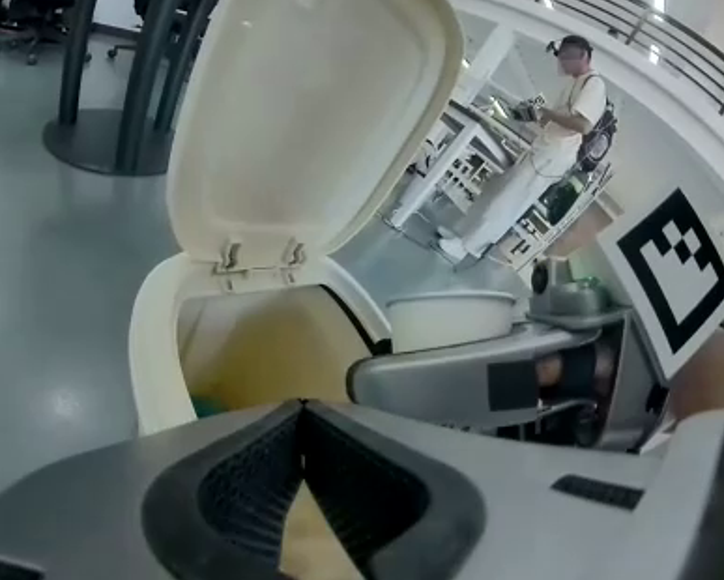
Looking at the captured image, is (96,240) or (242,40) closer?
(242,40)

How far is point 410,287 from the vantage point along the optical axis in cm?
128.0

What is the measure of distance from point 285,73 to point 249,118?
34 millimetres

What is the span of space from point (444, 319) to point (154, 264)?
2.215ft

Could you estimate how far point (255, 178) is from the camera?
0.569 ft

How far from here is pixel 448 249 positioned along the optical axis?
74.36 inches

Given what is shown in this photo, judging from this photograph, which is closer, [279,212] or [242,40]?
[242,40]

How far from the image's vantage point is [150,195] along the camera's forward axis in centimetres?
65.8

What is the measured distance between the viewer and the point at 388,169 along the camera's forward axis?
239mm

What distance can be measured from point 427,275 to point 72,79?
1.72 meters

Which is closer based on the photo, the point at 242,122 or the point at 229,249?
the point at 242,122

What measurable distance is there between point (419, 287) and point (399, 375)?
1.25 m

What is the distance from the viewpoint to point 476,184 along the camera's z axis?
11.935 feet

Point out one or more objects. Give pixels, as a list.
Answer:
- beige paper scrap (324,556)

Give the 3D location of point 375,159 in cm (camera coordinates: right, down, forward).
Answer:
(1.4, -10.9, 22.7)

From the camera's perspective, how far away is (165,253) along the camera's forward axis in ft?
1.95

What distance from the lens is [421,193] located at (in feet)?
4.80

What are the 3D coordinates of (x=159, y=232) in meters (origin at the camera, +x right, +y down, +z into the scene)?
(-0.528, -0.149, 0.612)
